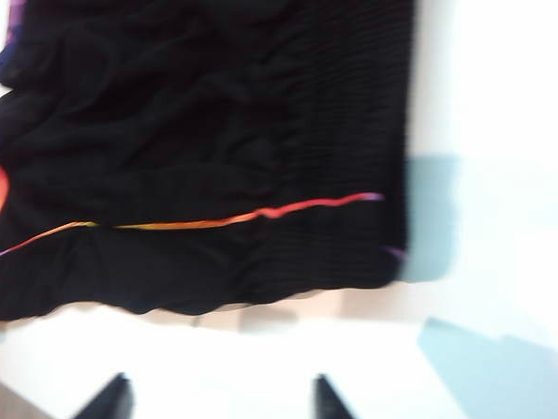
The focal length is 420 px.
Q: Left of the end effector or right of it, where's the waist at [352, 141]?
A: The waist at [352, 141] lies to the gripper's right.
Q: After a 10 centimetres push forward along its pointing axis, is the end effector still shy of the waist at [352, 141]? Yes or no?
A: No.
